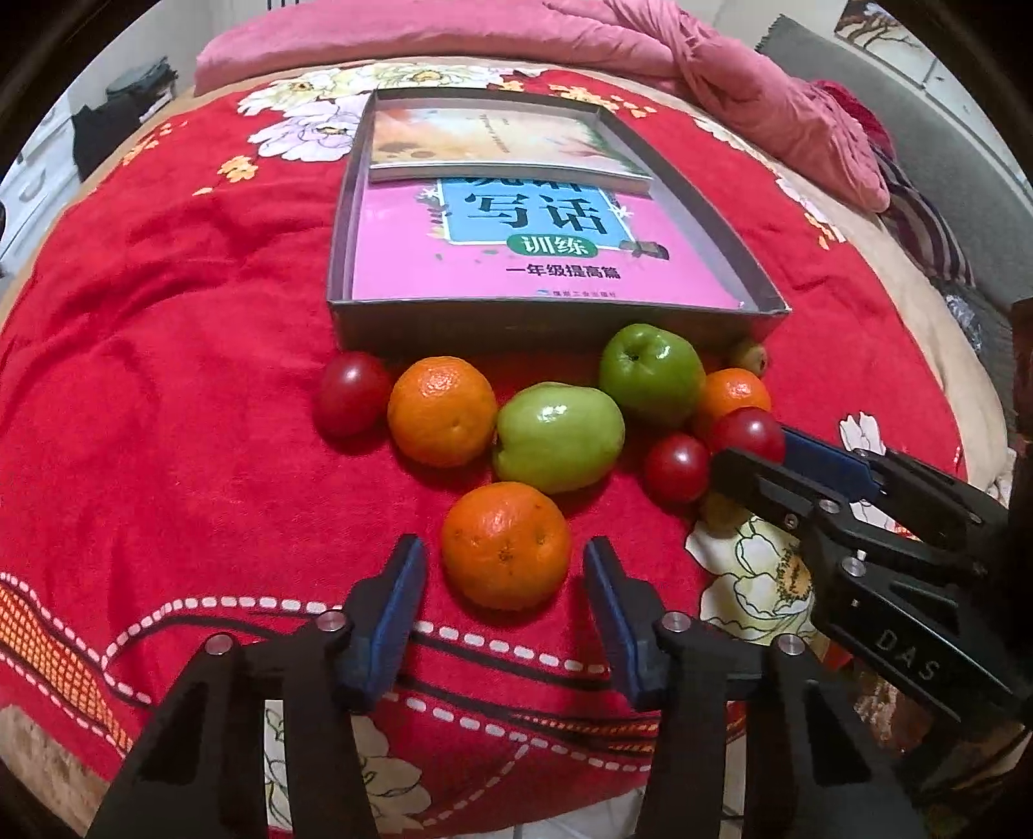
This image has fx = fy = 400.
- Tell me how wide the orange at (503,534) is.
a) 16 centimetres
b) 4 centimetres
c) 33 centimetres
d) 8 centimetres
- b)
